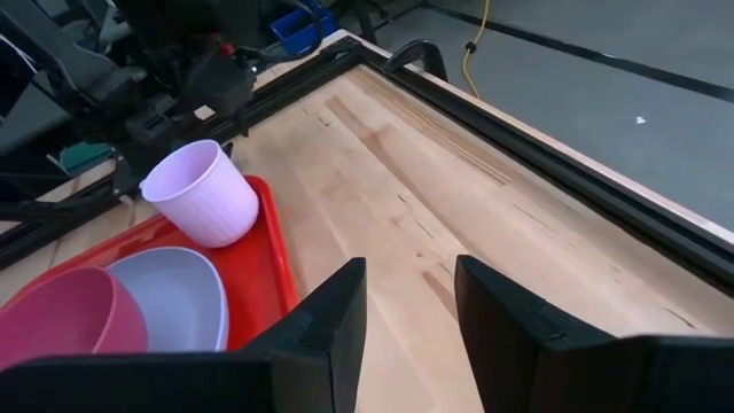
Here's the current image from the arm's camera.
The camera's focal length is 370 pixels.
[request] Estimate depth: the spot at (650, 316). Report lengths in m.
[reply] 0.231 m.
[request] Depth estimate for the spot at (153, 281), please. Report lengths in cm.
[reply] 38.9 cm.
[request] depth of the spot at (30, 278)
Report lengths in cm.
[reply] 50.0 cm.
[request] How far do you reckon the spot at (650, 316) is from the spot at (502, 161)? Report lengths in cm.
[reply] 18.1 cm.
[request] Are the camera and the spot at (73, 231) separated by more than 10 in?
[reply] Yes.
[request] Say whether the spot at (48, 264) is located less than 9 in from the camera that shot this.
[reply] No.
